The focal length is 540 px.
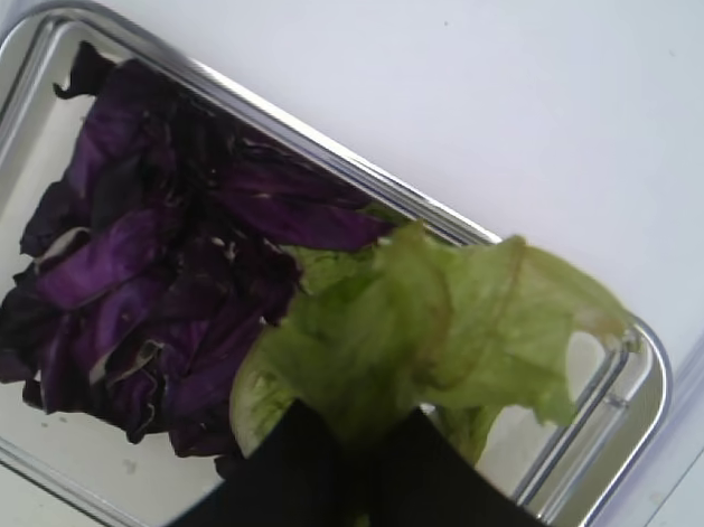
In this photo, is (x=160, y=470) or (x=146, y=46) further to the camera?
(x=160, y=470)

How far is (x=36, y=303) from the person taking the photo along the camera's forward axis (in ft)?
0.661

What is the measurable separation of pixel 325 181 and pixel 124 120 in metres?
0.071

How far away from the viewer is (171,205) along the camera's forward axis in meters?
0.174

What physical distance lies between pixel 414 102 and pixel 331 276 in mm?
70

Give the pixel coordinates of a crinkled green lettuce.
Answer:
(443, 323)

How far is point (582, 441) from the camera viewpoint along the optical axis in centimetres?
21.2

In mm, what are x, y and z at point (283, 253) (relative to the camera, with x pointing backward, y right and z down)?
(-196, -25, -4)

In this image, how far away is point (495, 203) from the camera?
0.201 metres

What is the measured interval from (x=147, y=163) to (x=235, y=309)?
0.197 feet

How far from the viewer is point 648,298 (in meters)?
0.204

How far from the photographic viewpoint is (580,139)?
19.5 centimetres

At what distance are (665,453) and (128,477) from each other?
214 millimetres

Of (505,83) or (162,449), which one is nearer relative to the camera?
(505,83)

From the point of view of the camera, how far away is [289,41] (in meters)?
0.196

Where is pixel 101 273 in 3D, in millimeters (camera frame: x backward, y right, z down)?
(-191, -86, 3)

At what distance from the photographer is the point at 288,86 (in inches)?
7.80
